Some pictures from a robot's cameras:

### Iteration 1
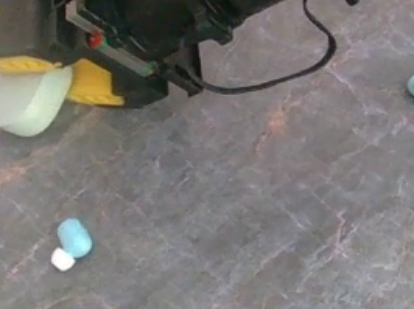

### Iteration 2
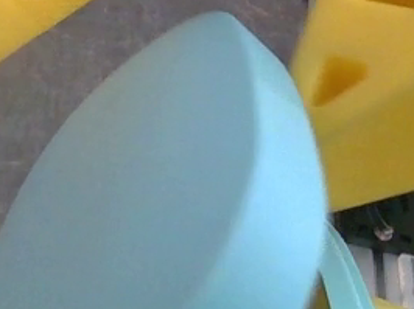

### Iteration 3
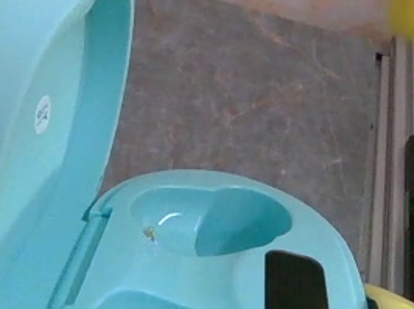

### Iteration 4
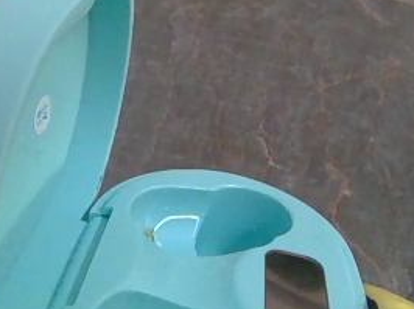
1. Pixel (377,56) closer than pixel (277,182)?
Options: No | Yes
No
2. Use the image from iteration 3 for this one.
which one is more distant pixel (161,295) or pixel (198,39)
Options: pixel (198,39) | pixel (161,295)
pixel (198,39)
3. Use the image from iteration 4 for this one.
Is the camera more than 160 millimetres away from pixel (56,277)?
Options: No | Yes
No
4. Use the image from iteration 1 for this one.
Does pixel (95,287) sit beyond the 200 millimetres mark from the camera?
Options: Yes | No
Yes
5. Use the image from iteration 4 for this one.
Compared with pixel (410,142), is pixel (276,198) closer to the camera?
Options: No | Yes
Yes
